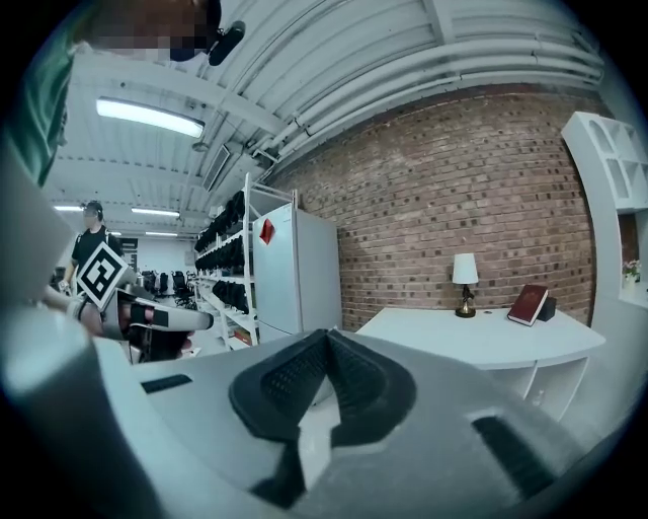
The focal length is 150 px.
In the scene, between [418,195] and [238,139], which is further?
[238,139]

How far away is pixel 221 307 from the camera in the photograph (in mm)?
1781

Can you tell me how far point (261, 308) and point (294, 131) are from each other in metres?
1.728

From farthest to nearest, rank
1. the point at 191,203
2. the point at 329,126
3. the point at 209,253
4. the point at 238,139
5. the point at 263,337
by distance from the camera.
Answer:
the point at 191,203 > the point at 209,253 > the point at 238,139 > the point at 329,126 > the point at 263,337

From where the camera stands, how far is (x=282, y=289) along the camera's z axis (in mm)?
974

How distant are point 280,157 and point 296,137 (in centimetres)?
37.1

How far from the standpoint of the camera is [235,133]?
5.072 ft

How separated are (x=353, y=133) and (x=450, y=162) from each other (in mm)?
973

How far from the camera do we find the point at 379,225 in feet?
3.919

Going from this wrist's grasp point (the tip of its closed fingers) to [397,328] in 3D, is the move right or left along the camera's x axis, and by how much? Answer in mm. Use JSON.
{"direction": "right", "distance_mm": 397}

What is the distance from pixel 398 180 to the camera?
3.550 feet

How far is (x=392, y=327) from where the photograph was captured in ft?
2.557

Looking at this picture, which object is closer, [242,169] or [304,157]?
[304,157]

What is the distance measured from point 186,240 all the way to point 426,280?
22.458ft

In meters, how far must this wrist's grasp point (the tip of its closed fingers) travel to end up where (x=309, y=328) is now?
0.982

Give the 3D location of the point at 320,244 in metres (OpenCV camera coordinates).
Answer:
(-0.047, -0.084, 1.157)

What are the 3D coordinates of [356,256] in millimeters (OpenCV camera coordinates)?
(263, 10, 1317)

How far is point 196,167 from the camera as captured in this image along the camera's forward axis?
200.9cm

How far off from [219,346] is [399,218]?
9.207 ft

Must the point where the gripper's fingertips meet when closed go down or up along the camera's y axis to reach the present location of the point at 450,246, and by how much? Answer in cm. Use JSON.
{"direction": "up", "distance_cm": 11.4}

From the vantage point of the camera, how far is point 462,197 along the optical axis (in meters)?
0.804

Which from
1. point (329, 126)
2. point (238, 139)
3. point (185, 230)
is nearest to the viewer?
point (329, 126)

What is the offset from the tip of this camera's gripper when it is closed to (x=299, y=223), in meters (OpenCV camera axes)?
(-0.174, -0.267, 0.886)

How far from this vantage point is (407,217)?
1052 mm

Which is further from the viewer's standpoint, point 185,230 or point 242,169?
point 185,230

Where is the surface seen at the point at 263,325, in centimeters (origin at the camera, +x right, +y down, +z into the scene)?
(-50.9, 56.8, 112.8)

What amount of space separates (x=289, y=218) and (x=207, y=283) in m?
2.641
